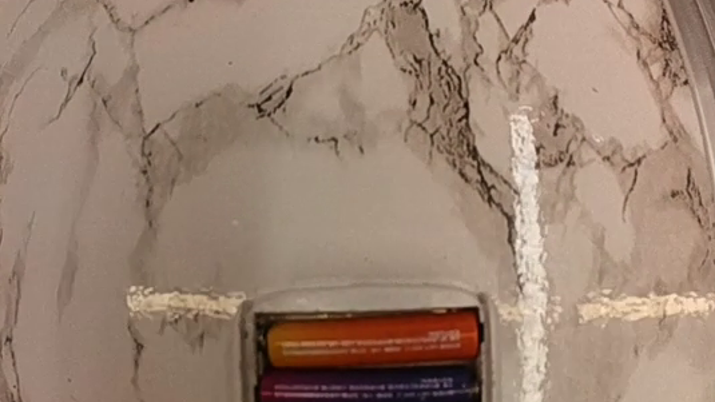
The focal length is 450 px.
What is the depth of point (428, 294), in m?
0.088
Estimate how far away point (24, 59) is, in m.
0.123
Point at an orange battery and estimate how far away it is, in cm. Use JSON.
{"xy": [431, 337], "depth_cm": 8.3}
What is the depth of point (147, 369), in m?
0.104
